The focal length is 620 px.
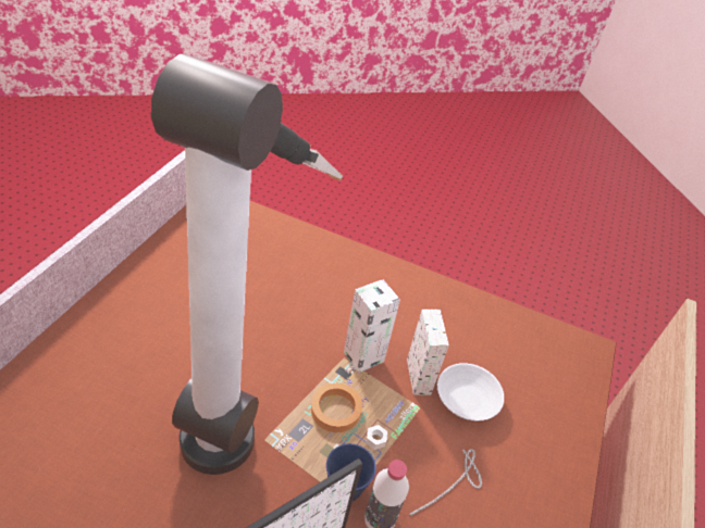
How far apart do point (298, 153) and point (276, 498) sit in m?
0.639

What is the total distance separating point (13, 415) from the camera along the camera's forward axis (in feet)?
3.908

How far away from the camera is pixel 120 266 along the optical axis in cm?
150.3

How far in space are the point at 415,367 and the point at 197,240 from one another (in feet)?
2.153

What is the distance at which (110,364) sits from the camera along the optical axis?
51.16 inches

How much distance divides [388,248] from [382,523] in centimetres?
187.8

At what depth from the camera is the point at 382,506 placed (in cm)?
104.0

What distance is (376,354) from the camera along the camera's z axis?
1349mm

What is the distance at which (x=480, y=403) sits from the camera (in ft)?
4.378

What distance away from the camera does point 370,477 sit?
3.681 ft

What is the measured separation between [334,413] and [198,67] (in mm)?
791

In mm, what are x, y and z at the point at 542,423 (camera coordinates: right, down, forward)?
(411, 345, 1322)

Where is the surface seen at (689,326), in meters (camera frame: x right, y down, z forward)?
(0.730, 0.136, 1.316)

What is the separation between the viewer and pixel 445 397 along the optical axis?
1327 millimetres

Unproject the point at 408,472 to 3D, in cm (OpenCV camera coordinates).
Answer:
(11.0, 40.7, 120.2)

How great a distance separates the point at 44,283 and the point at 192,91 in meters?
0.778

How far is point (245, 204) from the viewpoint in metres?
0.814
